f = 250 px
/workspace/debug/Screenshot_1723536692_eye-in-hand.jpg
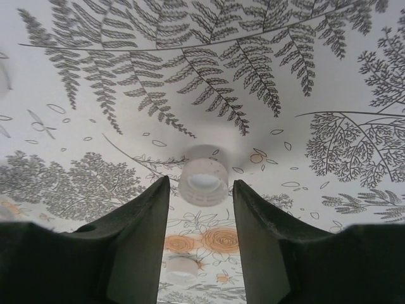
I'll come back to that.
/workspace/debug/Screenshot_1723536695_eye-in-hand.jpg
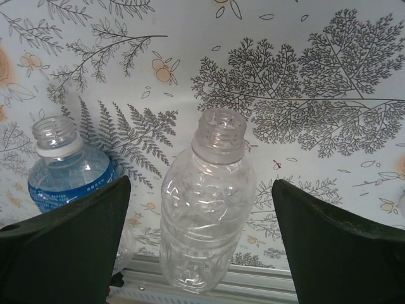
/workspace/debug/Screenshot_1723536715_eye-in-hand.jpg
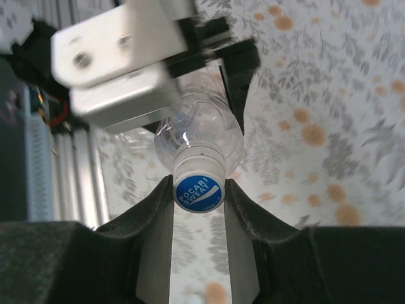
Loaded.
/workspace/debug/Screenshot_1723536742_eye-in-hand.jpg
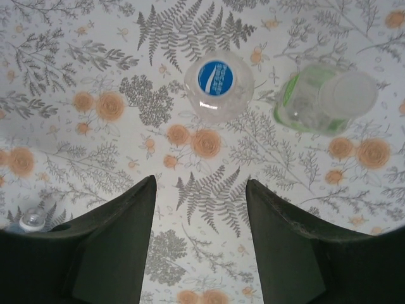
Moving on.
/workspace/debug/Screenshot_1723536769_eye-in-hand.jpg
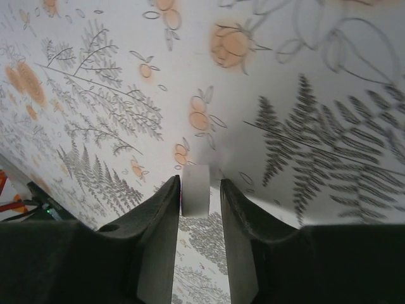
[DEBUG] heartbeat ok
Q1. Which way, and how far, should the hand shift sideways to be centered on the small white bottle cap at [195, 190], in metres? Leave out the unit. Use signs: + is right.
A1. -0.003

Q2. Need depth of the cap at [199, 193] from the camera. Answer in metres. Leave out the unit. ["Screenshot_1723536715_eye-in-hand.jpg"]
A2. 0.115

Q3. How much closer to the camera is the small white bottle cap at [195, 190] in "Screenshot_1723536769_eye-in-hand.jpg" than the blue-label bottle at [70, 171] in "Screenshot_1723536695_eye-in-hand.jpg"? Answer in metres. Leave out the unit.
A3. 0.048

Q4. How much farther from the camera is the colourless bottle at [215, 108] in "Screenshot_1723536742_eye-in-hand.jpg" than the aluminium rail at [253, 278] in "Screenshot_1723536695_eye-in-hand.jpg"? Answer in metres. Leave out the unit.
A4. 0.048

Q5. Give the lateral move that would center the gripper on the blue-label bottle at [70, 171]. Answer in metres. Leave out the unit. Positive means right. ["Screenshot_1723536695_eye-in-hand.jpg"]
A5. -0.099

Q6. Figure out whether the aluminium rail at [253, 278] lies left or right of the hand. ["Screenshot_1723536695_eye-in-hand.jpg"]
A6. right

